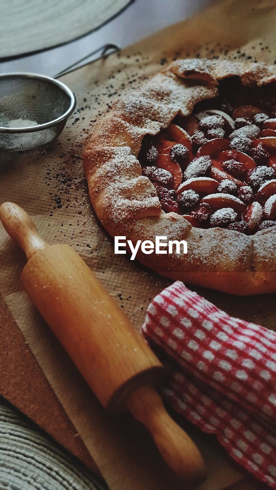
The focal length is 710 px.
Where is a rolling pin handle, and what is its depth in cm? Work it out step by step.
Position in the image: (167, 435)
Edge pixels: (135, 389), (201, 481)
Apparent span = sqrt((201 - 135)**2 + (481 - 389)**2) = 113 px
True span ~ 8.5 cm
Depth = focal length * true span / apparent span = 710 * 8.5 / 113 = 53.4 cm
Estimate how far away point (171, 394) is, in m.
0.573
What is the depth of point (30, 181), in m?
0.732
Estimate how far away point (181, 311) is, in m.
0.572
